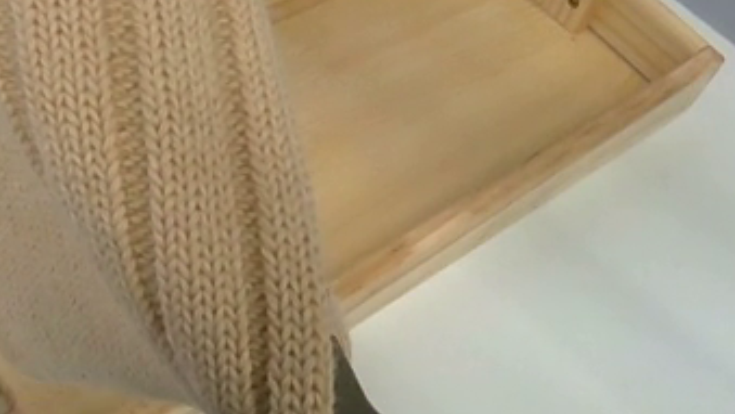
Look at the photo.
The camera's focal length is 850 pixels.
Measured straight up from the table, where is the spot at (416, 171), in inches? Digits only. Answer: 0.0
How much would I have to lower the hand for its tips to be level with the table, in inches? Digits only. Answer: 12.4
